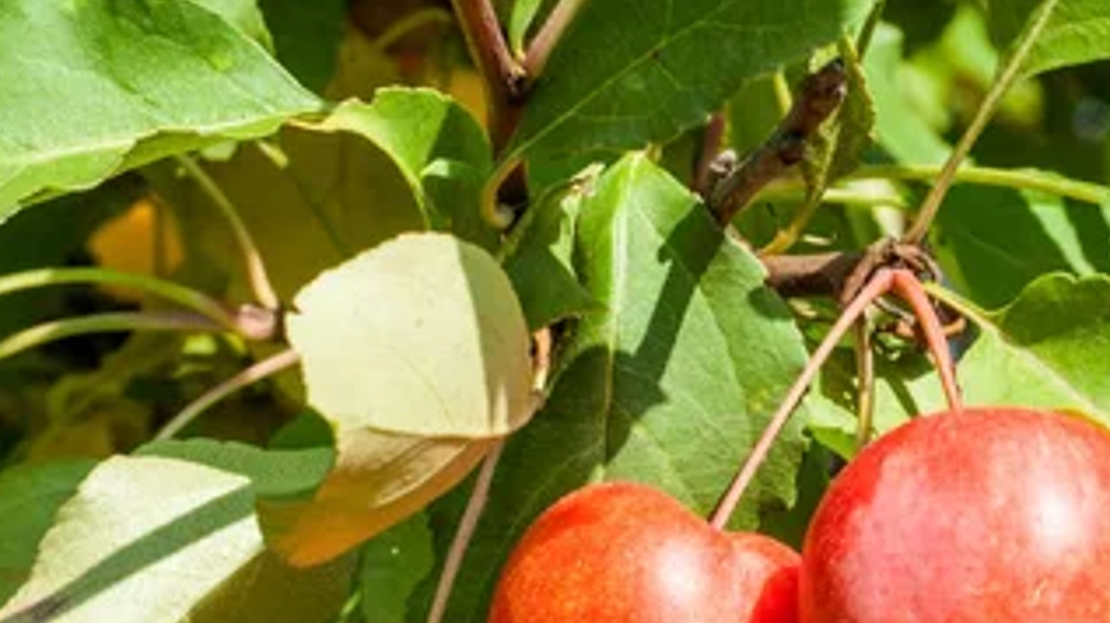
what depth is the green stem at (117,281) at
I need it in inches.
17.8
what depth is the apple stem at (800,393) at
I need it in inches.
14.9
what depth is the point at (260,215) at
I need it in inches.
18.6
what depth is the point at (1101,313) at
I need it in inches.
14.5
what depth is the point at (639,253) at
I need it in inches.
15.3
what depth is the point at (421,271) at
I need it in inches.
14.0
What's the spatial distance between the green stem at (117,281) and the apple stem at (800,393), in inches?
4.4
What distance is there between the point at (421,271) and the point at (260,215), in inches?
4.9
